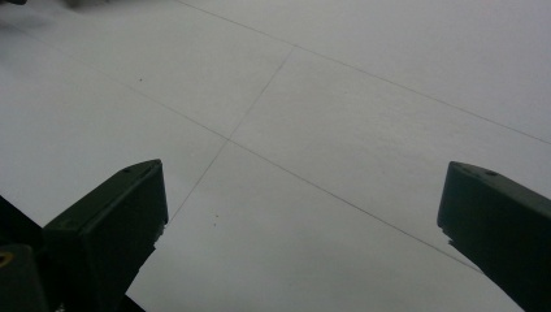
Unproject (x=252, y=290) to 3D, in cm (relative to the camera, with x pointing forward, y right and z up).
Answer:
(15.4, -1.2, -7.4)

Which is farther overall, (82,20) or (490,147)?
(82,20)

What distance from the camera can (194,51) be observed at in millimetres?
226

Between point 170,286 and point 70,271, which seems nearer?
point 70,271

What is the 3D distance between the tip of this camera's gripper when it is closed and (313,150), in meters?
0.075

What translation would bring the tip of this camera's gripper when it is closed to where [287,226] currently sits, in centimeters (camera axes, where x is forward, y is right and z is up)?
(5.4, -0.1, -3.5)

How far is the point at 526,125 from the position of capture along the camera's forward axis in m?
0.182

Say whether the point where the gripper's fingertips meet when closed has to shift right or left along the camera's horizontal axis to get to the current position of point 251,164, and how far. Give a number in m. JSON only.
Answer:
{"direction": "left", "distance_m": 0.024}

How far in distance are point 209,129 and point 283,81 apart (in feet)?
0.211

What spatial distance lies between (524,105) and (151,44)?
10.99 inches

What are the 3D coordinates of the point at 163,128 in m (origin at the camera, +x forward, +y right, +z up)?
(0.200, -0.079, 0.020)

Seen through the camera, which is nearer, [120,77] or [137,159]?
[137,159]

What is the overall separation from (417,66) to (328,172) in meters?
0.107

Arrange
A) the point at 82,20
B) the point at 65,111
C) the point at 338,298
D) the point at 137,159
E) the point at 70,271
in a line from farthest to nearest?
the point at 82,20 → the point at 65,111 → the point at 137,159 → the point at 338,298 → the point at 70,271

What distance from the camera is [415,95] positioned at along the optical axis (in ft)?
0.643

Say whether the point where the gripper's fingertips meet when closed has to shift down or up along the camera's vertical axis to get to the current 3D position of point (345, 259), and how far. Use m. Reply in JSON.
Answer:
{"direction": "down", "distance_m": 0.051}

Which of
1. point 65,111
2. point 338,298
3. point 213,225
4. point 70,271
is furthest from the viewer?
point 65,111

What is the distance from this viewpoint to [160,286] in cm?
15.8

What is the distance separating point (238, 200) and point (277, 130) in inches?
2.13

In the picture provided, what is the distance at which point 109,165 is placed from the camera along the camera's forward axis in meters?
0.191

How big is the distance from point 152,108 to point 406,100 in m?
0.181

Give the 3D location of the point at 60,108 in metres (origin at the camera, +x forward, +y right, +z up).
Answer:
(0.215, -0.165, 0.036)

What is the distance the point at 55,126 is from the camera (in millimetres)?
209

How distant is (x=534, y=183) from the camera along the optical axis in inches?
6.58

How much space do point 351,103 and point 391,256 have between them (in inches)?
4.00

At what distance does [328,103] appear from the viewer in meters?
0.198

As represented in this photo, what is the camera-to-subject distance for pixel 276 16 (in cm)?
23.4
